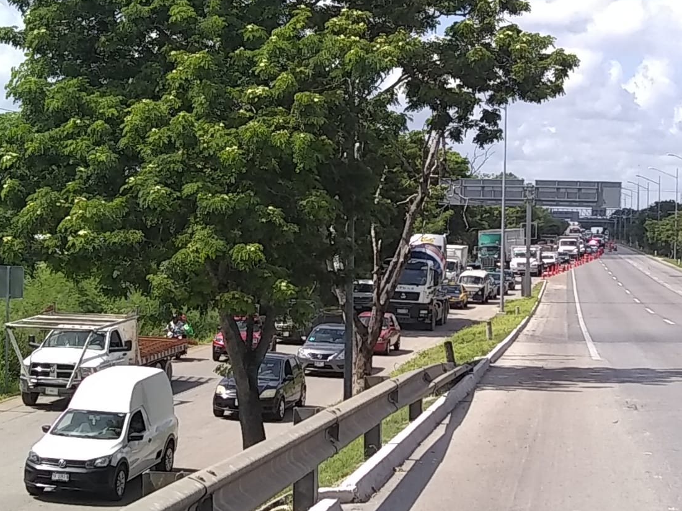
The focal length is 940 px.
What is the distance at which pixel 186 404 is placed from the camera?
24.2 meters

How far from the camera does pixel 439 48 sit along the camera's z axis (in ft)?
63.2

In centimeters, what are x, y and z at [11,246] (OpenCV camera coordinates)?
(-419, -11, 1189)

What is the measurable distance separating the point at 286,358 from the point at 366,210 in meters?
9.15

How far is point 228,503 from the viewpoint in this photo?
5.60 metres

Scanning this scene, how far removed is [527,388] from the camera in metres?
17.8

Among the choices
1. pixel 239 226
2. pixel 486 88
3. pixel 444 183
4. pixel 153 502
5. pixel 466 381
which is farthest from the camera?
pixel 444 183

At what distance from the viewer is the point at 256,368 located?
15.1 meters

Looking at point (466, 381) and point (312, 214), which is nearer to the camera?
point (312, 214)

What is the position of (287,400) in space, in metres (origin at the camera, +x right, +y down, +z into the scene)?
(-1.26, 3.45, 22.31)

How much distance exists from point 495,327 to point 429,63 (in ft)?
66.7

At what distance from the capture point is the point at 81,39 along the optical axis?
13.4 m

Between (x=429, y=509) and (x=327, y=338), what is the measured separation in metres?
22.8

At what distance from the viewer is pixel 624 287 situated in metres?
72.8

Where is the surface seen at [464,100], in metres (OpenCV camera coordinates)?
(2.54, -3.20, 19.34)

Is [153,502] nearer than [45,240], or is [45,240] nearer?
[153,502]

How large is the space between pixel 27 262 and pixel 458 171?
21.0 meters

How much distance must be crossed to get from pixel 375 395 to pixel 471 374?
319 inches

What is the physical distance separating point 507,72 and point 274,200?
374 inches

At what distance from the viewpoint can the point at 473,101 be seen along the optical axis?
19.6m

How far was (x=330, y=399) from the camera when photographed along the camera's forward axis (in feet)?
81.9

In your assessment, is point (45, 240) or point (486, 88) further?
point (486, 88)

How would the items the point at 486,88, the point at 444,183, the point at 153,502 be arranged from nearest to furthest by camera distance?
the point at 153,502 → the point at 486,88 → the point at 444,183
